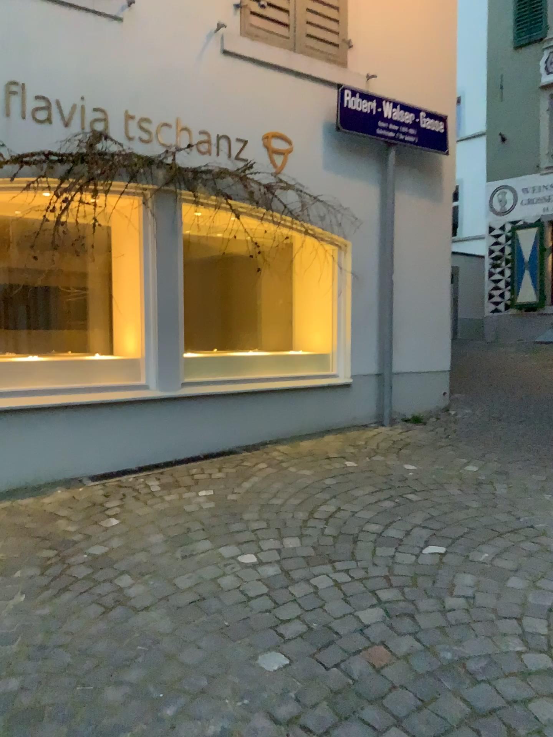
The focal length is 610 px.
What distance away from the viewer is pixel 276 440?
455 centimetres

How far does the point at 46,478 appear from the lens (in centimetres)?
367

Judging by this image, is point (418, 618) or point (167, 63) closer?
point (418, 618)

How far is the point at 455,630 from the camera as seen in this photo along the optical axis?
6.88 feet

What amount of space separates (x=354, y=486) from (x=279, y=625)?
1.43 m

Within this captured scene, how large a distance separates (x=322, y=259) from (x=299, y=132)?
98 cm

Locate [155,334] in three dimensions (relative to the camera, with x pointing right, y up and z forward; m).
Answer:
(-0.81, 0.18, 4.12)

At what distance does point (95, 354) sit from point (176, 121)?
163 centimetres

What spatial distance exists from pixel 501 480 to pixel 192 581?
6.61ft

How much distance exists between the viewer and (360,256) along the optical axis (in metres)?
4.98

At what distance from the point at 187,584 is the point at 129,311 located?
2.20m

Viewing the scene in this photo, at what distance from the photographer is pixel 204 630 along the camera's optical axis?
2.16 metres

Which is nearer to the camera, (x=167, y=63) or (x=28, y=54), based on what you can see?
(x=28, y=54)

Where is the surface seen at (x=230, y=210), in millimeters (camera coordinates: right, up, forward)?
(-308, 1031, 4191)

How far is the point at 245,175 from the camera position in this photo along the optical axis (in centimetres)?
436

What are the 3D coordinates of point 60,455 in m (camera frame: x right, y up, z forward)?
(-1.31, -0.58, 3.74)

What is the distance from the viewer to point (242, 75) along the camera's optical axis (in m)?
4.35

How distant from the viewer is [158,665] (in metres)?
1.97

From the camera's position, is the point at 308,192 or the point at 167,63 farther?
the point at 308,192

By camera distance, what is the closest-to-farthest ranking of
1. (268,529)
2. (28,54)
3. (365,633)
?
(365,633) < (268,529) < (28,54)

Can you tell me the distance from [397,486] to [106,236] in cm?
240

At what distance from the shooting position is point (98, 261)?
3.83 m

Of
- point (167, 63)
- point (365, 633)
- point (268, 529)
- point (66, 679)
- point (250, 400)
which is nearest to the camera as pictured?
point (66, 679)
